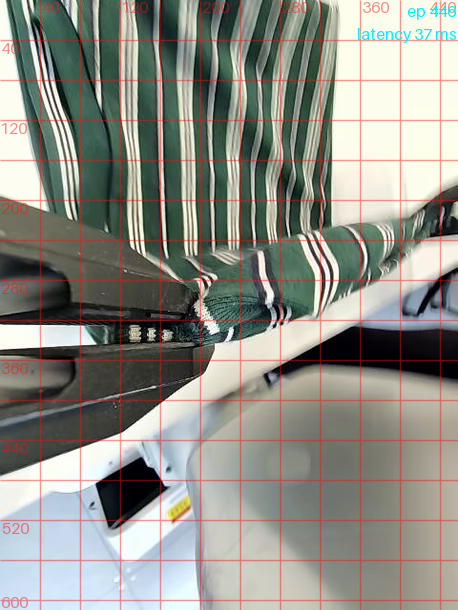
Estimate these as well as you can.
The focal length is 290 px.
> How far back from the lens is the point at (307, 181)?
0.270 m.
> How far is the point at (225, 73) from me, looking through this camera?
0.210 m.
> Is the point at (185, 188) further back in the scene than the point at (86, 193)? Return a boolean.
True
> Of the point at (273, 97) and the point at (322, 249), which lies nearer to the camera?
The point at (322, 249).
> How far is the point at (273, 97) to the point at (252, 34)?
0.044 m.
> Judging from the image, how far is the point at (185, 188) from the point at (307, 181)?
0.127 m.
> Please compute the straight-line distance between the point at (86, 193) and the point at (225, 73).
0.137 m.
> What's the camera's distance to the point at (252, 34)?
0.217 m.
